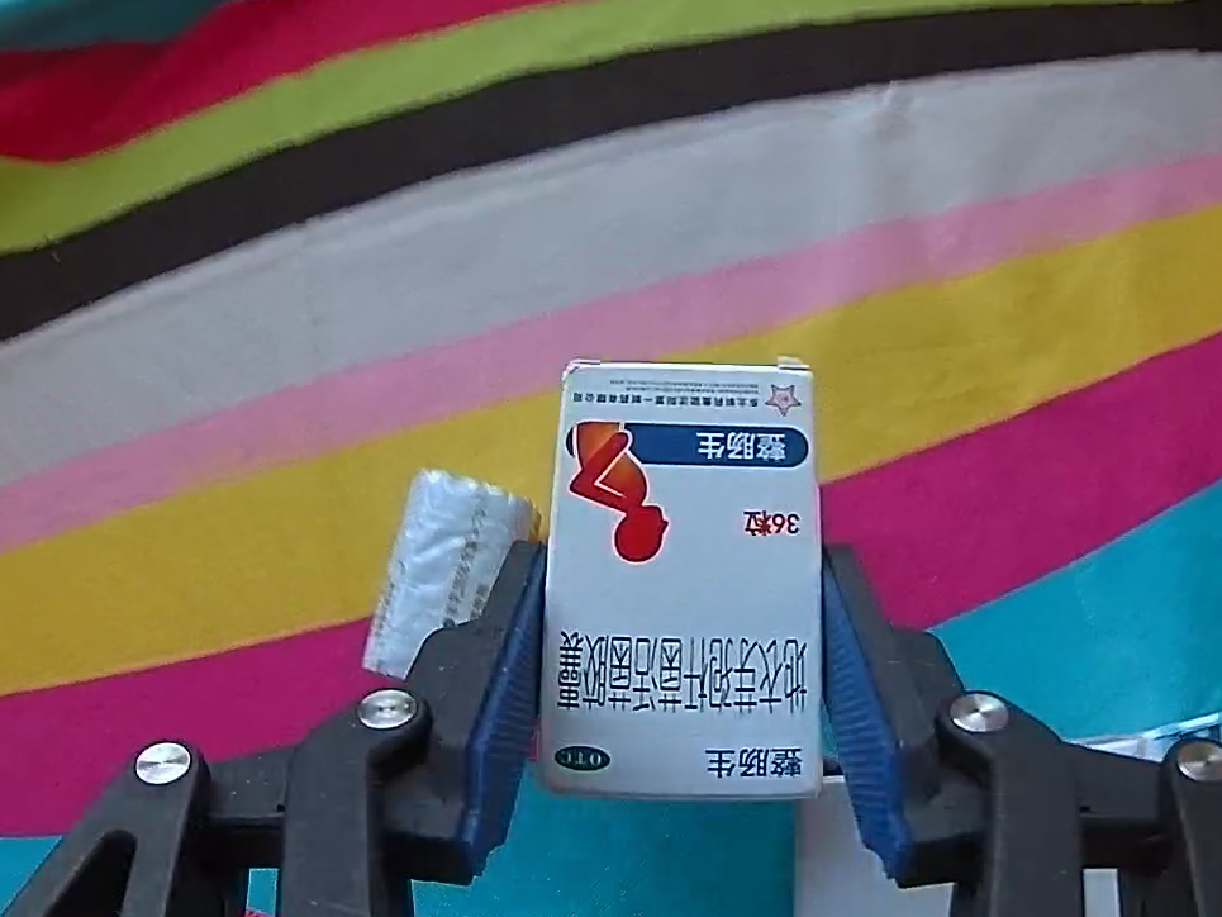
- the white medicine box width: 1.5 inches.
- front-most of the striped cloth, the silver blister pack: The silver blister pack.
- camera depth of the white medicine box: 4.0 inches.
